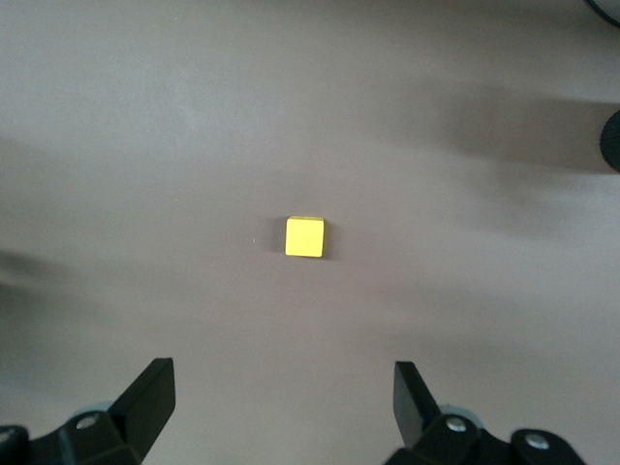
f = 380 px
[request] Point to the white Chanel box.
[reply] I can't tell, because I don't see any white Chanel box.
